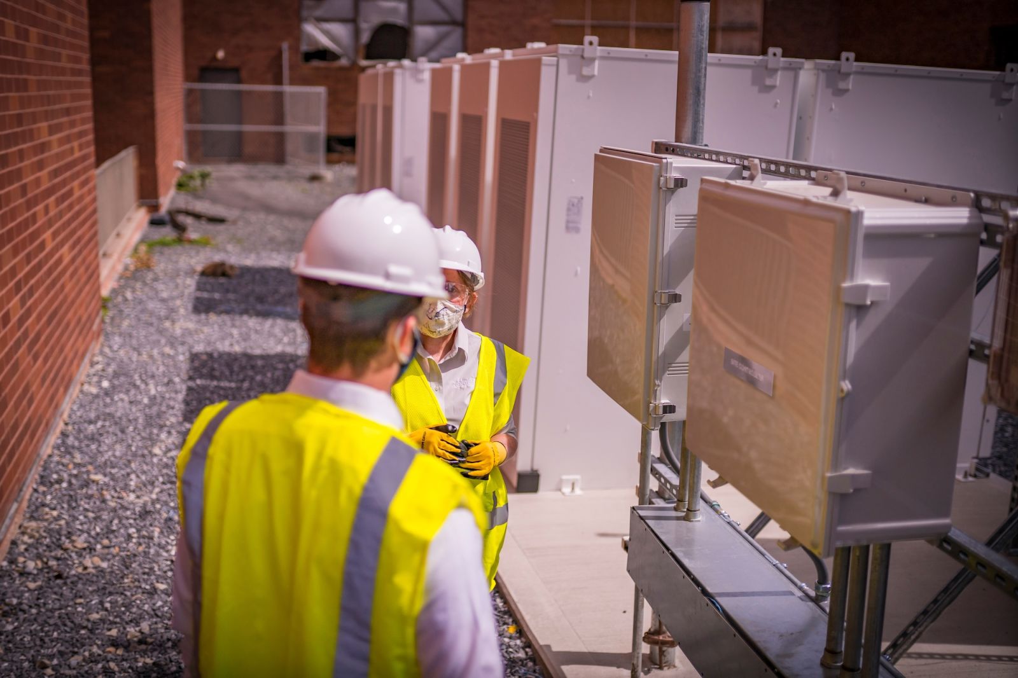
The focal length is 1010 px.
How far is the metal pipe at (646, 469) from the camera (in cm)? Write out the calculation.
Opposite edges: (647, 427), (642, 505)
Physical size ≈ 28.3 cm
Size in the image = sqrt((647 - 642)^2 + (505 - 427)^2) = 78 px
Distance = focal length * physical size / size in the image = 1010 * 28.3 / 78 = 366.4 cm
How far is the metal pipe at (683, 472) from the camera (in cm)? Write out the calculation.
Opposite edges: (685, 421), (678, 511)
Physical size ≈ 30.8 cm
Size in the image = sqrt((685 - 678)^2 + (511 - 421)^2) = 90 px
Distance = focal length * physical size / size in the image = 1010 * 30.8 / 90 = 345.6 cm
